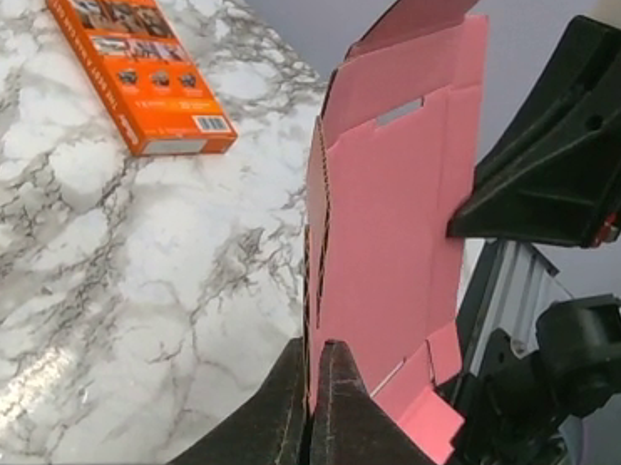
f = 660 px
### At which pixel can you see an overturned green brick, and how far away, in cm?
There isn't an overturned green brick in this view.

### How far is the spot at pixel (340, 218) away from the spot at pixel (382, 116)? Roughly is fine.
About 4 centimeters, straight-line.

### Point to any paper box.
(394, 194)

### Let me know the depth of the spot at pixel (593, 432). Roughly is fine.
Looks like 70 centimeters.

